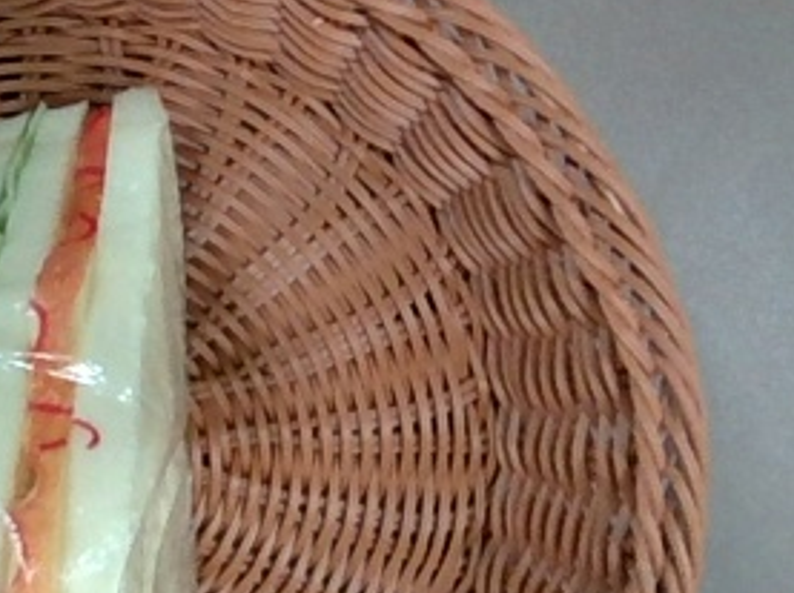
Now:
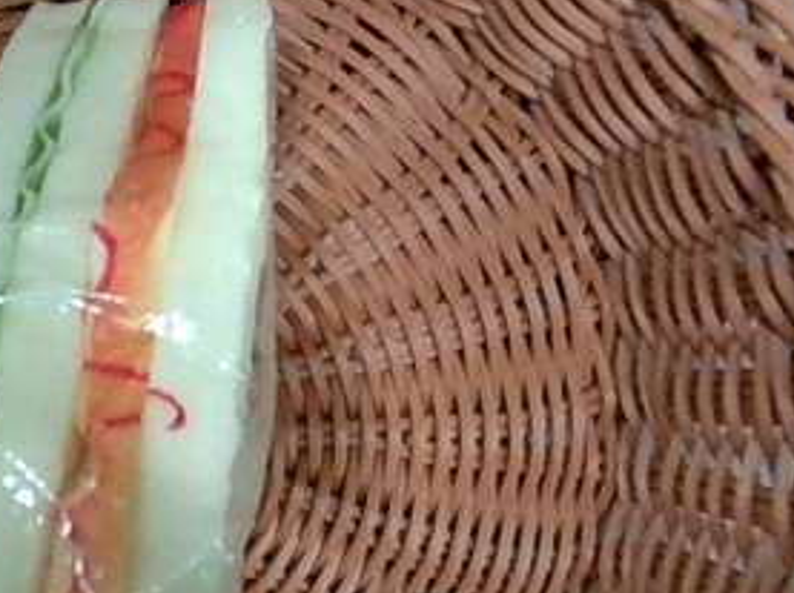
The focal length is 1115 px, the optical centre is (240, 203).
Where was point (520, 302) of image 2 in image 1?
[398, 316]
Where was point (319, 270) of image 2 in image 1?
[232, 307]
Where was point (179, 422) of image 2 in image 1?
[94, 442]
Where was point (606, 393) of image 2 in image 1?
[480, 382]
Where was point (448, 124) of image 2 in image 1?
[325, 180]
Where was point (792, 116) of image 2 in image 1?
[570, 162]
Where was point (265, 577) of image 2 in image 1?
[218, 553]
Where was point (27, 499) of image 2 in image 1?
out of view
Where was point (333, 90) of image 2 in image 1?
[232, 161]
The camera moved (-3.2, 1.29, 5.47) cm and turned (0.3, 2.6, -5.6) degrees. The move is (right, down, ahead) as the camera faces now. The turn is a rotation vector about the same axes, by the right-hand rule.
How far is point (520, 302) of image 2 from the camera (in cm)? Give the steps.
In image 1: (398, 316)
Lens distortion: small
Without the rotation = (398, 316) rotated by (-0.3, -2.6, 5.6) degrees = (335, 334)
Shift in x = 335 - 520 = -185 px
Pixels from centre = 335 - 240 = 95 px
Depth = (focal length * move right - pixels from centre * move ahead) / shift = (1115 * (-3.2) - 95 * 5.47) / (-185) = (-3568 - 519.65) / (-185) = -4087.65 / (-185) = 22.1 cm
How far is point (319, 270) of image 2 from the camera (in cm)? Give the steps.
In image 1: (232, 307)
Lens distortion: small
Without the rotation = (232, 307) rotated by (-0.3, -2.6, 5.6) degrees = (171, 309)
Shift in x = 171 - 319 = -148 px
Pixels from centre = 171 - 240 = -69 px
Depth = (focal length * move right - pixels from centre * move ahead) / shift = (1115 * (-3.2) - (-69) * 5.47) / (-148) = (-3568 - (-377.43)) / (-148) = -3190.57 / (-148) = 21.6 cm
